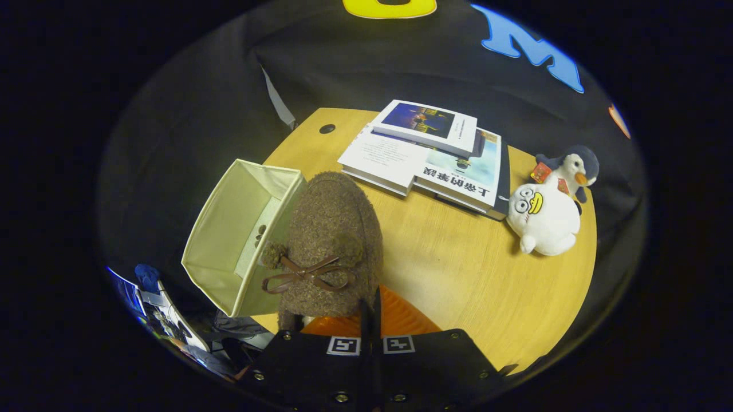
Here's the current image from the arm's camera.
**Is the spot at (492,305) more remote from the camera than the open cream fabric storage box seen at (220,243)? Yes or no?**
no

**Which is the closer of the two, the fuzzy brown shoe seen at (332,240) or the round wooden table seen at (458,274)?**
fuzzy brown shoe

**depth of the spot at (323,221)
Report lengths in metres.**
0.118

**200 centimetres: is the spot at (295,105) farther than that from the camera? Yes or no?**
no

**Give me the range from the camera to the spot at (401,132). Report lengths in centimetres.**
37.8

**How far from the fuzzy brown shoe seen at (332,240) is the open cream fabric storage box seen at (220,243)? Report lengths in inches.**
14.9

